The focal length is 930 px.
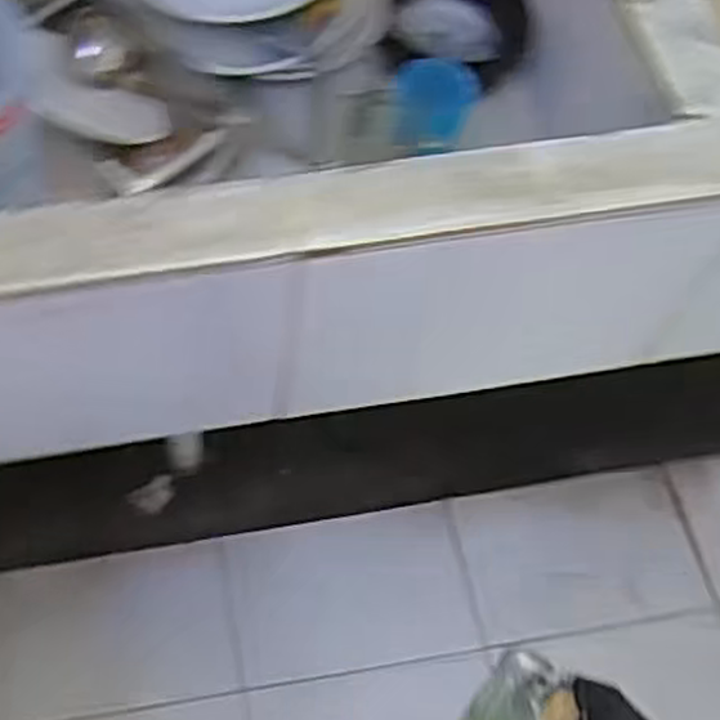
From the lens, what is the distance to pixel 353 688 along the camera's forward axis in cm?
143.3

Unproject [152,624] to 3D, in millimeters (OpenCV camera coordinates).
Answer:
(-354, 451, 1514)

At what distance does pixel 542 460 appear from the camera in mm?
2059

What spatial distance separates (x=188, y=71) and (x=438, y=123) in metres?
0.302

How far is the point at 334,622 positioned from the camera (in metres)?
1.579

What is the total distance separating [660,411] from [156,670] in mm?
1153

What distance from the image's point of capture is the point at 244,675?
1505 millimetres

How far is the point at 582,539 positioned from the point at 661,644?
23.3 centimetres

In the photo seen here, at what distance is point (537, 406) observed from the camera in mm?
2036

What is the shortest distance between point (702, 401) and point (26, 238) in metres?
1.560

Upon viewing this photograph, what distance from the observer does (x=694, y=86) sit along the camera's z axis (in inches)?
38.02

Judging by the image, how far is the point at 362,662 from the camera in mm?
1560

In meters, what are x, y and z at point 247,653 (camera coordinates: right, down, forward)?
(-0.190, 0.500, 1.522)

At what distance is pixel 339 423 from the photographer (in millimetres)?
1873

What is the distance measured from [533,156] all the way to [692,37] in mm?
256

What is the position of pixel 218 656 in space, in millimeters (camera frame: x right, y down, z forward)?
(-239, 501, 1507)

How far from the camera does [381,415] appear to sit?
6.274ft

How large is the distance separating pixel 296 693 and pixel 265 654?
110 millimetres
